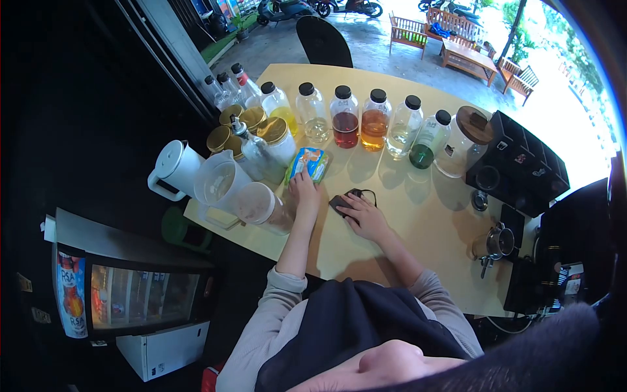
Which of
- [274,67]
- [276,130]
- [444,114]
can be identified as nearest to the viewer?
[444,114]

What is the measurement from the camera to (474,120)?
376mm

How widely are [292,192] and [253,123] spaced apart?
0.234 m

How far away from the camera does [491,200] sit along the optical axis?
0.513 meters

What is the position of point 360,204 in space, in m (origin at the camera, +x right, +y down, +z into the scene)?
(0.119, 0.006, 0.545)

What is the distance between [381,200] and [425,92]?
2.301 feet

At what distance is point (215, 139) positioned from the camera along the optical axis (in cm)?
52.7

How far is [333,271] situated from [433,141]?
19.69 inches

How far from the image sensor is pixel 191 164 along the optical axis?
19.91 inches

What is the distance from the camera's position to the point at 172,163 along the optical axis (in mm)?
461

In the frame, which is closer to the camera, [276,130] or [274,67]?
[276,130]

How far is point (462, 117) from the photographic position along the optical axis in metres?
0.396

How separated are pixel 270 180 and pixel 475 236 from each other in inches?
27.50

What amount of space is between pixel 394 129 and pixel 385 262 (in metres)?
0.388

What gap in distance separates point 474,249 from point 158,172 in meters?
0.999

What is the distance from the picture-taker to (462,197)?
1.773 ft

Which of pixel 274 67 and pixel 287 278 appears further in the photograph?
pixel 274 67

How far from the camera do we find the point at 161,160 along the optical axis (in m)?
0.466

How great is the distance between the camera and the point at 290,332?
243 millimetres

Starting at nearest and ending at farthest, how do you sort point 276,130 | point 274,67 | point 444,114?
point 444,114 < point 276,130 < point 274,67

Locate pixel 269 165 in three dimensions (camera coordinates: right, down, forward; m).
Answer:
(-0.152, -0.116, 0.614)

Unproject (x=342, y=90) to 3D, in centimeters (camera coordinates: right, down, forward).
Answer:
(6.2, -28.0, 44.3)
